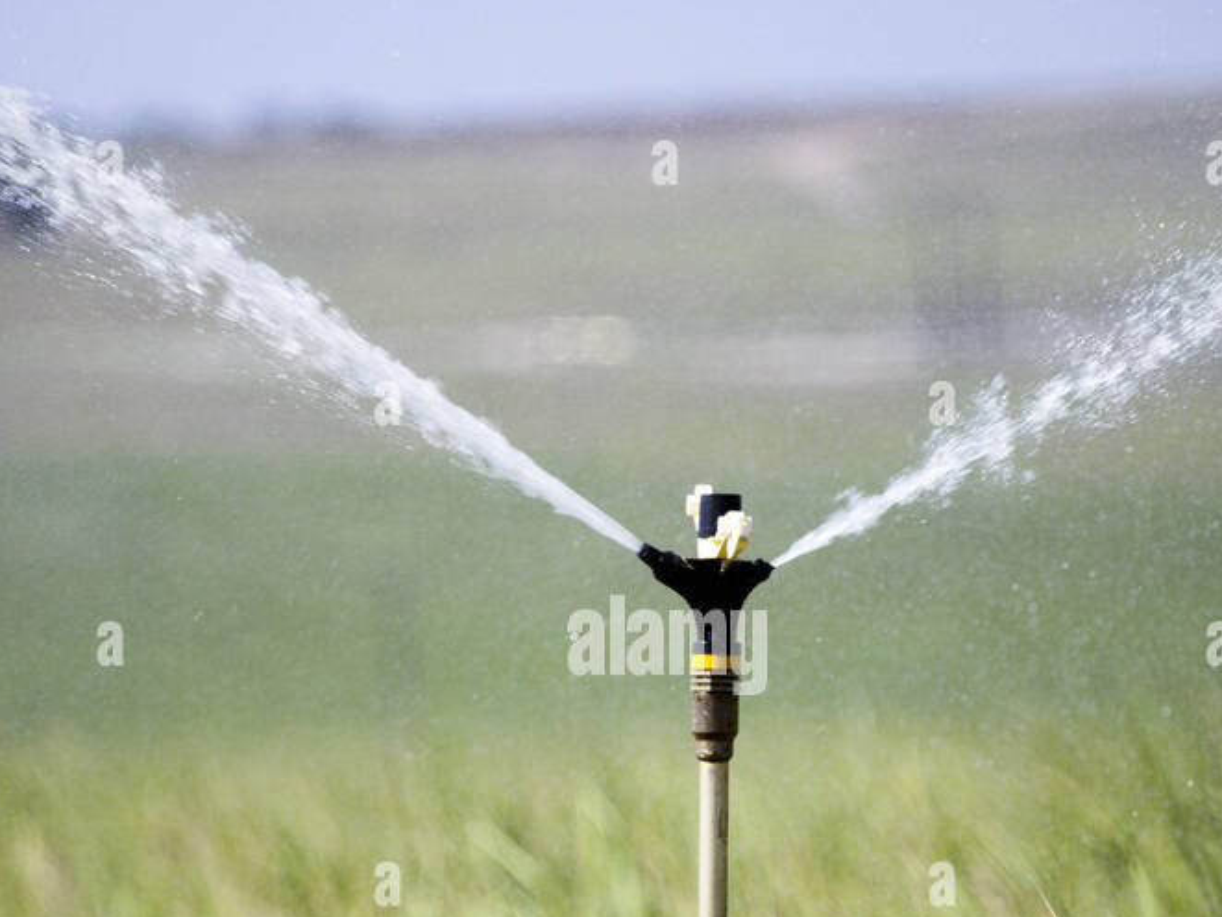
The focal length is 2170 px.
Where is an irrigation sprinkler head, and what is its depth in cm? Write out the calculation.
Position in the image: (714, 609)
Edge pixels: (708, 483), (716, 757)
Size in the image = √((716 − 708)² + (757 − 483)²) = 274 px
Real size ≈ 16.4 cm
Distance from the camera = focal length × real size ÷ size in the image = 2170 × 16.4 ÷ 274 = 129.9 cm
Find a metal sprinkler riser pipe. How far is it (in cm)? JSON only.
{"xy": [710, 745], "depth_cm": 130.8}
